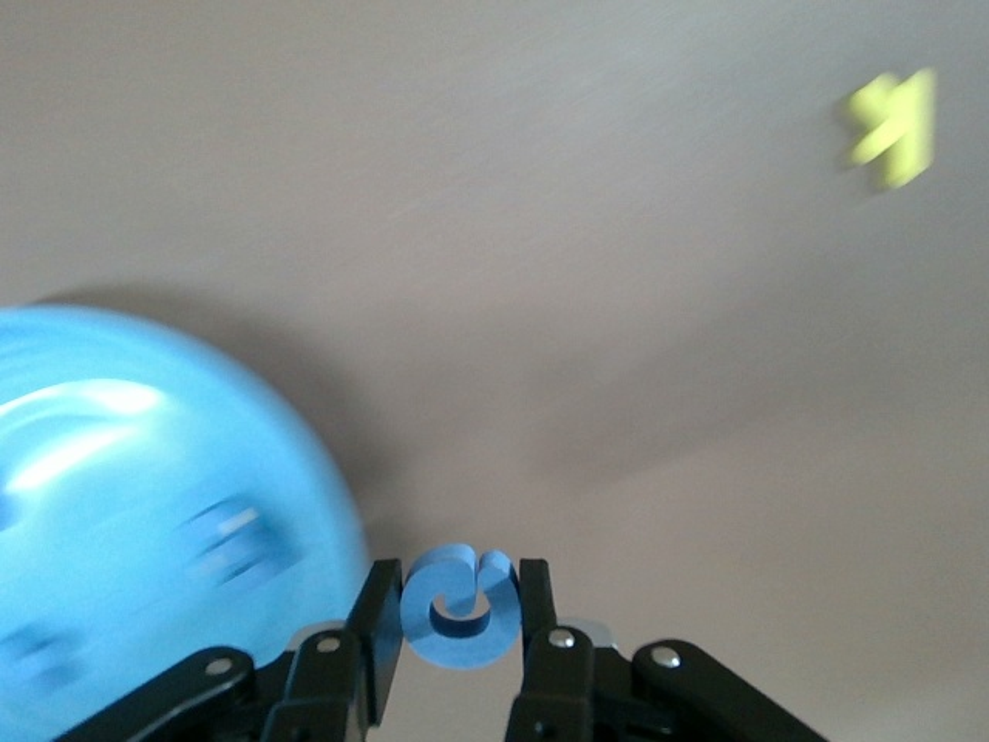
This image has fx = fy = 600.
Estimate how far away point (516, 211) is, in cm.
21.3
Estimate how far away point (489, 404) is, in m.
0.228
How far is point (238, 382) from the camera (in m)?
0.221
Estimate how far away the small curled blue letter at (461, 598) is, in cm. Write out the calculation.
Actual span ~ 3.0 cm
Edge pixels: (461, 544), (461, 668)
Span in the image = 668 - 544 = 124 px
Distance = focal length * actual span / span in the image = 600 * 3.0 / 124 = 14.5 cm
